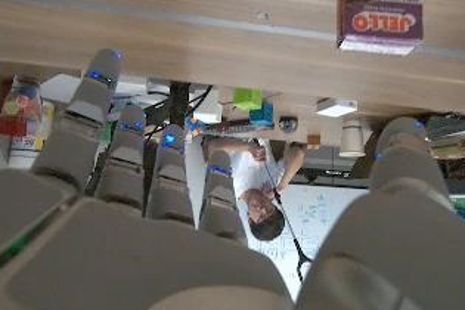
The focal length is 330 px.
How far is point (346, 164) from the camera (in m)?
2.294
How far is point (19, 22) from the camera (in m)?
0.513
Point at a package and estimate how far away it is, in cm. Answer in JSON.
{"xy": [380, 12], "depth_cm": 35.9}
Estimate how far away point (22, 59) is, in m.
0.659
